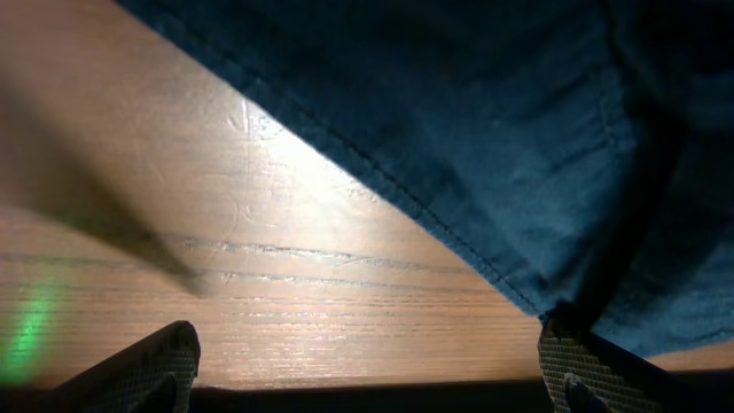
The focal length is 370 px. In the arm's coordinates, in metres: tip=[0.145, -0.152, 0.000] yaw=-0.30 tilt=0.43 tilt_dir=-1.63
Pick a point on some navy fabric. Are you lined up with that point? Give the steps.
Navy fabric: at (483, 103)
Going straight down, the gripper lands at: (360, 287)
Error right in the image ≈ 0.021 m
Error up in the image ≈ 0.058 m
Image right, in the arm's axes = (cos(yaw), sin(yaw)) = (cos(-0.30), sin(-0.30)) = (0.955, -0.296)
Image up, in the arm's axes = (-sin(yaw), cos(yaw)) = (0.296, 0.955)
Move = error right · image right + error up · image up = 0.021 · (0.955, -0.296) + 0.058 · (0.296, 0.955) = (0.037, 0.049) m
Goal = tip + move = (0.145, -0.152) + (0.037, 0.049) = (0.182, -0.103) m
Length of the move = √(0.037² + 0.049²) = 0.061 m
Lined up (within 0.02 m)? 0.061 ≥ 0.02, so no
